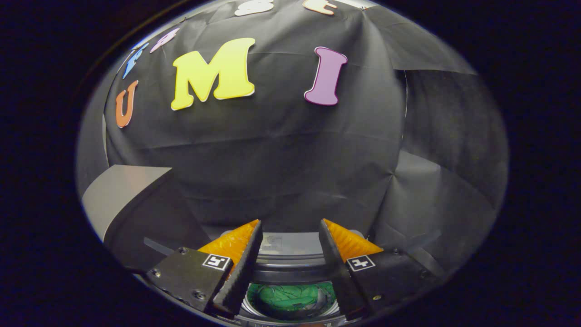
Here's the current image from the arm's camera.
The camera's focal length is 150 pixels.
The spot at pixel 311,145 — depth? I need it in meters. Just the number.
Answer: 0.609
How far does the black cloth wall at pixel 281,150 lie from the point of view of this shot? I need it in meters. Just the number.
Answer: 0.603
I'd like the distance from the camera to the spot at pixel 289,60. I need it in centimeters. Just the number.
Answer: 40.5
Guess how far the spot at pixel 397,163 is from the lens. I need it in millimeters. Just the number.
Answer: 506
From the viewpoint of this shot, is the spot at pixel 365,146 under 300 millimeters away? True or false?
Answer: false
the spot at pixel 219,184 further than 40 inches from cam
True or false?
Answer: false
